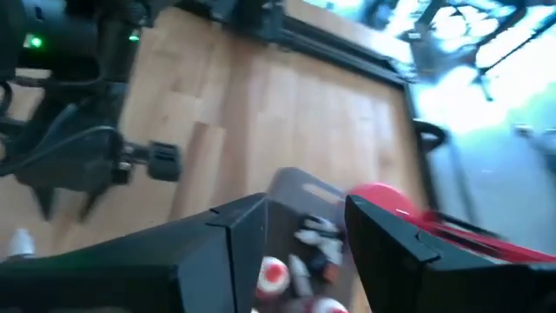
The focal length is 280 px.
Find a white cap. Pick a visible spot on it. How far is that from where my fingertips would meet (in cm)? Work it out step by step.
Where the fingertips would meet: at (309, 206), depth: about 10.9 cm
White cap: at (22, 243), depth: about 26.7 cm
Ahead = object depth - fingertip depth = 26.7 - 10.9 = 15.8 cm
Right of the fingertips: about -25.9 cm
Down from the fingertips: about 6.3 cm
Distance = sqrt(ahead^2 + right^2 + down^2) = sqrt(15.8^2 + (-25.9)^2 + 6.3^2) = 31.0 cm
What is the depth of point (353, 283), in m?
0.37
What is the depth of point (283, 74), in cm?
50.7
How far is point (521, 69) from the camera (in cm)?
304.6
